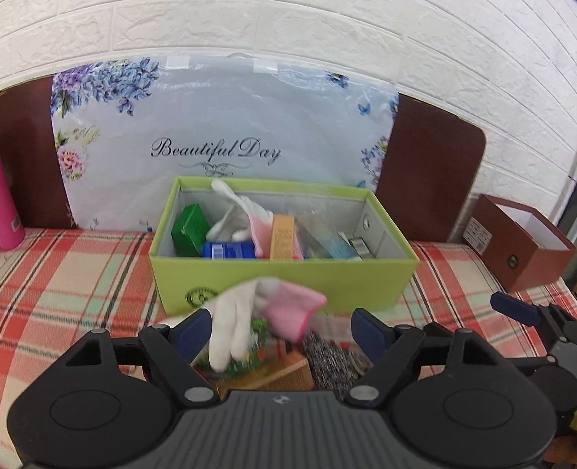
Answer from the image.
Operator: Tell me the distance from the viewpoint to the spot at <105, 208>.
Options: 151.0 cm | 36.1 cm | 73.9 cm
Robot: 36.1 cm
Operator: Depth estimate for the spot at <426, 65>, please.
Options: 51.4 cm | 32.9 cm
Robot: 32.9 cm
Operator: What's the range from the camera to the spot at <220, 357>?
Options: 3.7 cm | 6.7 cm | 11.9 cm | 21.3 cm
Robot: 21.3 cm
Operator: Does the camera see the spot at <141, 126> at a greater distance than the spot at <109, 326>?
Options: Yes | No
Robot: Yes
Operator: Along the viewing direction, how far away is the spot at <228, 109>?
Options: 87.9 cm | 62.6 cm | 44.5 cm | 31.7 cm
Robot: 31.7 cm
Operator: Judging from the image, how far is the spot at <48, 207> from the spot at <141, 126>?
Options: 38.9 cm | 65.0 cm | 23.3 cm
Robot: 23.3 cm
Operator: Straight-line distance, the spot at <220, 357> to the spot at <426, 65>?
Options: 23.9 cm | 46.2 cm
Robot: 46.2 cm
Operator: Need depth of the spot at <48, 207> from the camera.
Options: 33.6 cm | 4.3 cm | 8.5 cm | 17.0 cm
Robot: 33.6 cm
